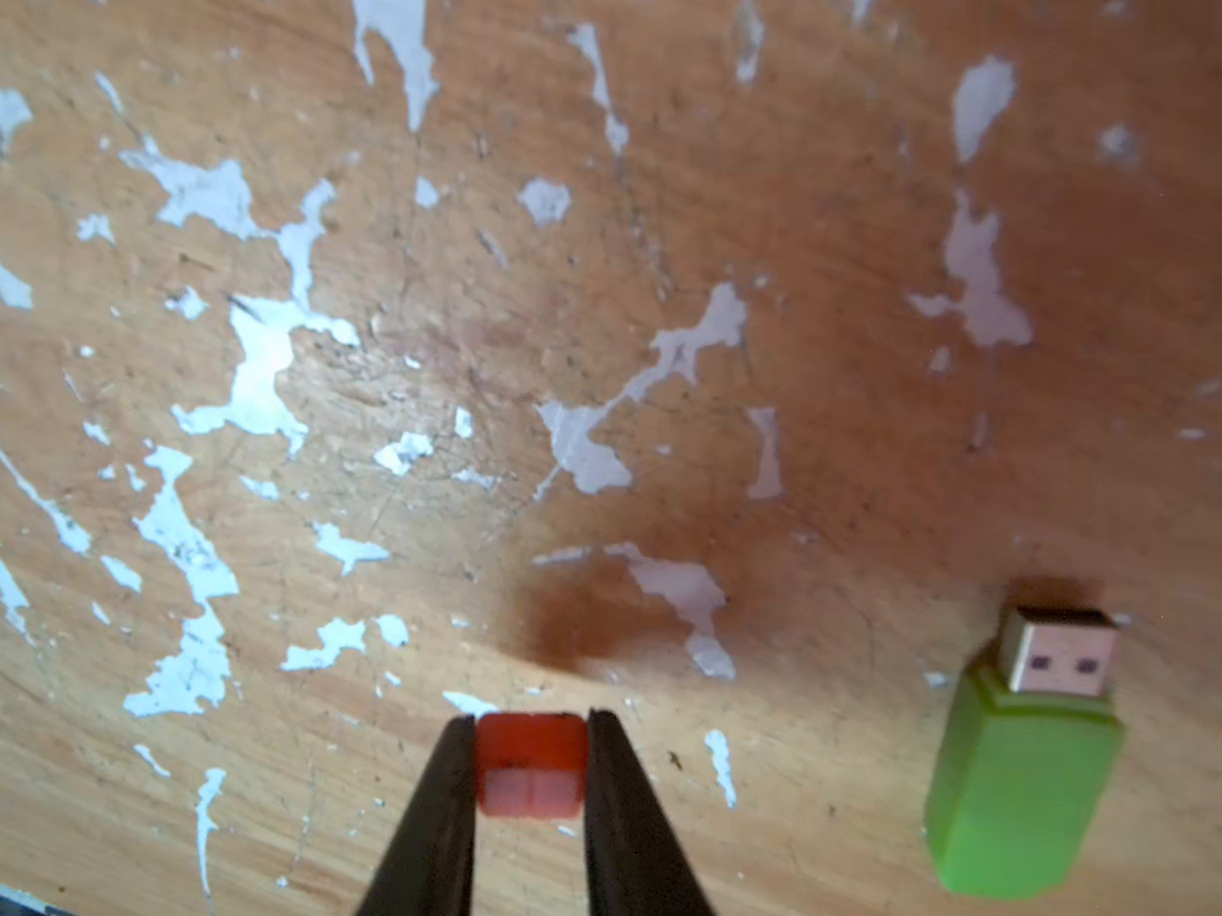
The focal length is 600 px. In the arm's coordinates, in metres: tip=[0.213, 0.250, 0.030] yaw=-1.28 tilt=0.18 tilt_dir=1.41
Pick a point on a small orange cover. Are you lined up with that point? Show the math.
Small orange cover: pixel (530, 763)
Spot straight below the gripper: (538, 749)
Gap right in the picture ≈ 0.000 m
Gap up in the picture ≈ 0.003 m
Picture right, in the arm's axes = (cos(yaw), sin(yaw)) = (cos(-1.28), sin(-1.28)) = (0.287, -0.958)
Picture up, in the arm's axes = (-sin(yaw), cos(yaw)) = (0.958, 0.287)
Move = gap right × picture right + gap up × picture up = 0.000 × (0.287, -0.958) + 0.003 × (0.958, 0.287) = (0.003, 0.001) m
Goal = tip + move = (0.213, 0.250) + (0.003, 0.001) = (0.216, 0.251) m
Distance to move = √(0.003² + 0.001²) = 0.003 m
Lined up (within 0.02 m)? 0.003 < 0.02, so yes
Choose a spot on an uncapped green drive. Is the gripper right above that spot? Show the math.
Uncapped green drive: pixel (1019, 774)
Spot straight below the gripper: (538, 749)
Gap right in the picture ≈ 0.075 m
Gap up in the picture ≈ -0.001 m
Picture right, in the arm's axes = (cos(yaw), sin(yaw)) = (cos(-1.28), sin(-1.28)) = (0.287, -0.958)
Picture up, in the arm's axes = (-sin(yaw), cos(yaw)) = (0.958, 0.287)
Move = gap right × picture right + gap up × picture up = 0.075 × (0.287, -0.958) + (-0.001) × (0.958, 0.287) = (0.021, -0.072) m
Goal = tip + move = (0.213, 0.250) + (0.021, -0.072) = (0.234, 0.178) m
Distance to move = √(0.021² + (-0.072)²) = 0.075 m
Lined up (within 0.02 m)? 0.075 ≥ 0.02, so no
